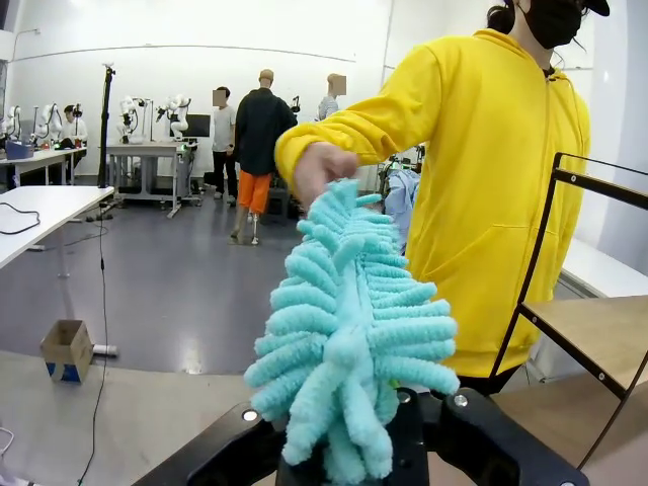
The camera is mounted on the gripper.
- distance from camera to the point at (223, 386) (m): 1.74
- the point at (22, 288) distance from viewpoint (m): 2.20
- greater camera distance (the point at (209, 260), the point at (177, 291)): point at (209, 260)
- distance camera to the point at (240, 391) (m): 1.73
